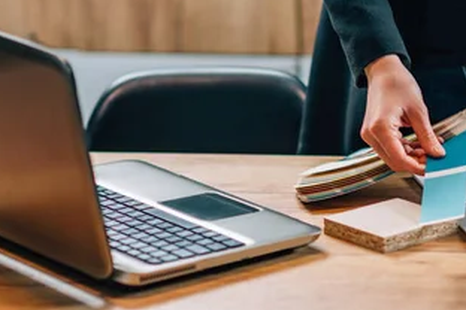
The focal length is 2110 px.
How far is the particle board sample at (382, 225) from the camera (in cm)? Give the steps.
Edge pixels: (323, 228), (457, 221)
Physical size ~ 13.5 cm
Apparent size = sqrt((457 - 323)**2 + (228 - 221)**2) = 134 px
Distance = focal length * physical size / apparent size = 2110 * 13.5 / 134 = 212.6 cm
